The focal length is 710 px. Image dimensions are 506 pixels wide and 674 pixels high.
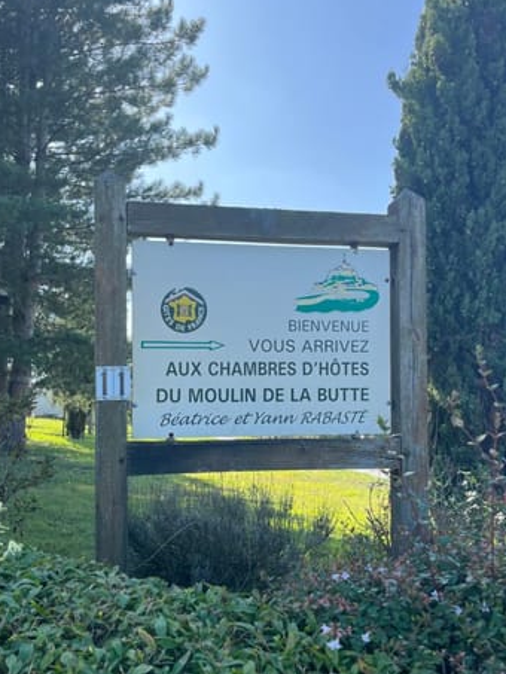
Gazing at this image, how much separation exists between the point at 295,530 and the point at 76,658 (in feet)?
11.2

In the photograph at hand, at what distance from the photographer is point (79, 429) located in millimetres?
19568

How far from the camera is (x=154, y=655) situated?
1.75 m

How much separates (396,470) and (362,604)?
2068 millimetres

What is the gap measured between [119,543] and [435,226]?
4507 millimetres

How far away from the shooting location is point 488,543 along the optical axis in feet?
6.92

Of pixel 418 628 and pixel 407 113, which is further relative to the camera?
pixel 407 113

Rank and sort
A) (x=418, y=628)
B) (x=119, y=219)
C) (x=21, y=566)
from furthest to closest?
(x=119, y=219) > (x=21, y=566) > (x=418, y=628)

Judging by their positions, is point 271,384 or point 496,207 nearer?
point 271,384

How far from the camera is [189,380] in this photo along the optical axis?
12.9 ft

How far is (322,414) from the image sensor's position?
4.17 m

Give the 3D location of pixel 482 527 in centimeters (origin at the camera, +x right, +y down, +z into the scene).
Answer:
(78, 65, 240)

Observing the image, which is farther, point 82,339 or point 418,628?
point 82,339

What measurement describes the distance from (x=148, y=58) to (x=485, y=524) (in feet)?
40.8

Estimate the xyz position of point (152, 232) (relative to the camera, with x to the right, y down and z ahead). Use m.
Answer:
(-0.55, -0.57, 3.90)

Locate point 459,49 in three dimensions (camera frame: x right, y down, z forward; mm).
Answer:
(1961, -2730, 6895)

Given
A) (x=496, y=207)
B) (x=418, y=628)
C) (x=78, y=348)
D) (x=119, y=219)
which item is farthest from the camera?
(x=78, y=348)

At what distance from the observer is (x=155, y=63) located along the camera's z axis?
43.7 feet

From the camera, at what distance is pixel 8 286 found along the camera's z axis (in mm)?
11851

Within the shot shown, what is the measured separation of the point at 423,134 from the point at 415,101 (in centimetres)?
37

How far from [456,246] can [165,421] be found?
154 inches

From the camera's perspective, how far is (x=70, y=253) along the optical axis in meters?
12.6

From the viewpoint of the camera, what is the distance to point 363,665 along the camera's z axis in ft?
5.44
